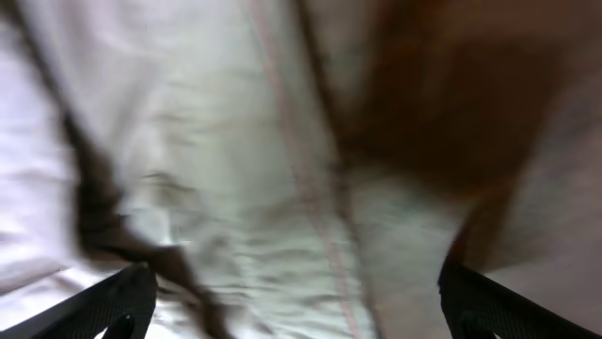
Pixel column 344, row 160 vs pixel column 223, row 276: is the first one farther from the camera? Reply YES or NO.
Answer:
NO
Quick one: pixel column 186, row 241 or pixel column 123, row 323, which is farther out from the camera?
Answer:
pixel column 186, row 241
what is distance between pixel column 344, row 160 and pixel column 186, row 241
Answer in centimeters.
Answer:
roughly 7.0 centimetres
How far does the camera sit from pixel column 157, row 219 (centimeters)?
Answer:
roughly 11.4 centimetres
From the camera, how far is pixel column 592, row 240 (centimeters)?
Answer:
roughly 7.8 centimetres
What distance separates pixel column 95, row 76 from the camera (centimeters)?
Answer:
roughly 9.2 centimetres
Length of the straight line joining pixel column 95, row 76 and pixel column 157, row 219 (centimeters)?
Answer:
roughly 5.3 centimetres
